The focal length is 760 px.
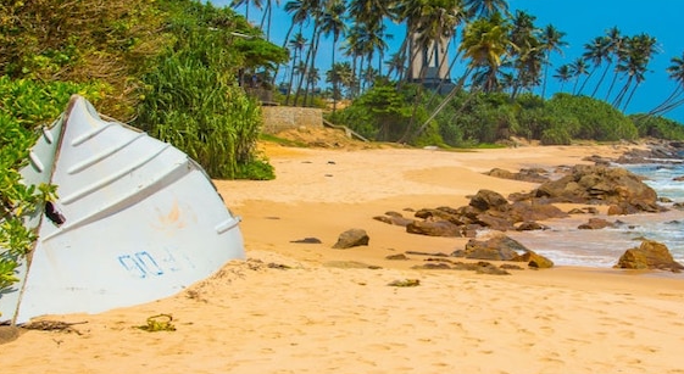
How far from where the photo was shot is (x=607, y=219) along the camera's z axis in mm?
17611

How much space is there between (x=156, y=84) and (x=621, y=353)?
16.6 m

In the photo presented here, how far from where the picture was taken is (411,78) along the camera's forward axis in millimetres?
64412

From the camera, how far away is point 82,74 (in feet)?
47.6

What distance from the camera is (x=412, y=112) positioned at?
1883 inches

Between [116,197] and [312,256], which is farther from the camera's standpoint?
[312,256]

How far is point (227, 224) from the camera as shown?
27.0ft

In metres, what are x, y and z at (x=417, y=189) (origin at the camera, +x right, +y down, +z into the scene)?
(2.27, 0.07, 22.62)

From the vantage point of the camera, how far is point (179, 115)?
19787mm

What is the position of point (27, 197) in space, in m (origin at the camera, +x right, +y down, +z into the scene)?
(-2.47, 0.09, 6.29)

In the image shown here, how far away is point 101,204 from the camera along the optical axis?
22.2ft

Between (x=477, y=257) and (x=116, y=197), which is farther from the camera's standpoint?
(x=477, y=257)

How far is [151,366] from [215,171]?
1536cm

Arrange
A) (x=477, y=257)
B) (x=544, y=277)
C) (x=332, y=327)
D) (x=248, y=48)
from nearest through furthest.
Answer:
(x=332, y=327) < (x=544, y=277) < (x=477, y=257) < (x=248, y=48)

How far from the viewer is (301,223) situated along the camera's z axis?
46.8ft

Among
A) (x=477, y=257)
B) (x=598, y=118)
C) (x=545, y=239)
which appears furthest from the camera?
(x=598, y=118)

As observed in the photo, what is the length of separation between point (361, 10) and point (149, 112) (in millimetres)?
38095

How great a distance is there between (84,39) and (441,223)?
796cm

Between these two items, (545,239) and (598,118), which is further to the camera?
(598,118)

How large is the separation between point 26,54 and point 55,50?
0.95 meters

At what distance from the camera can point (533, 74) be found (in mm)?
77019

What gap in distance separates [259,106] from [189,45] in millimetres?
2542

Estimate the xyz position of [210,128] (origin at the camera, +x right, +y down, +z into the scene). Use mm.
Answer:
(-3366, -1511, 20128)
